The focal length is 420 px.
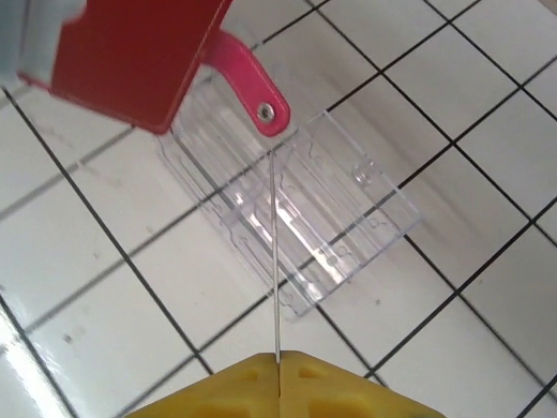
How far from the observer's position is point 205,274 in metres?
0.35

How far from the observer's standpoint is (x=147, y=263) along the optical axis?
35.4cm

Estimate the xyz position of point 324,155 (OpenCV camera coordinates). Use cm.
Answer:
(4.2, -4.9, 39.4)

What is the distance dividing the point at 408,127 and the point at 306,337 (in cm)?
21.9

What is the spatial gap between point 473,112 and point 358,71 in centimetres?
11.9

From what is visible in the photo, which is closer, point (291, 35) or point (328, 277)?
point (328, 277)

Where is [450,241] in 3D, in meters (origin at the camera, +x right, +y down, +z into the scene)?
(0.151, 0.029, 0.374)

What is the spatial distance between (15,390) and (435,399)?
1.079ft

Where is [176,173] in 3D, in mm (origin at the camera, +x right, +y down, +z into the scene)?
(-93, -32, 381)

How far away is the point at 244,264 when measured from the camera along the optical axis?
35.8 centimetres

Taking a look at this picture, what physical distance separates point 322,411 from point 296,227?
301 millimetres

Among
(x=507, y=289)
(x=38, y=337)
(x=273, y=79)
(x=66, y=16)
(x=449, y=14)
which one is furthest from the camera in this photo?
(x=449, y=14)

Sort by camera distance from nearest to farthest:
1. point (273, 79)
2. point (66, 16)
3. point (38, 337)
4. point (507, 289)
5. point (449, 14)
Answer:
1. point (66, 16)
2. point (38, 337)
3. point (507, 289)
4. point (273, 79)
5. point (449, 14)

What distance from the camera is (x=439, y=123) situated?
16.16 inches

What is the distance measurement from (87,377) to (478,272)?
1.097 ft

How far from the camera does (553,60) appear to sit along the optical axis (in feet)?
1.45

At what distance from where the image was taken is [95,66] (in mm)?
177

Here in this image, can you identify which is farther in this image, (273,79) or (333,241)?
(273,79)

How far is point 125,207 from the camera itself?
368 millimetres

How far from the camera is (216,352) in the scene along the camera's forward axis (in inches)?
13.17

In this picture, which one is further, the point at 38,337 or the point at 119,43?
the point at 38,337

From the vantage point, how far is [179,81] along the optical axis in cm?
18.9

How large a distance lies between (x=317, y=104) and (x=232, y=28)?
121 mm
